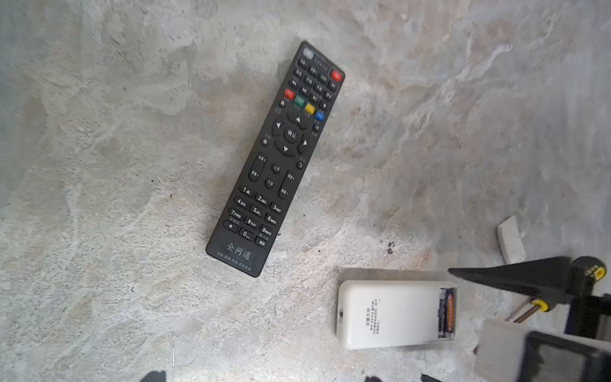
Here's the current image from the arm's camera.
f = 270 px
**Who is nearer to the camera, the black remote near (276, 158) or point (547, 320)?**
The black remote near (276, 158) is closer.

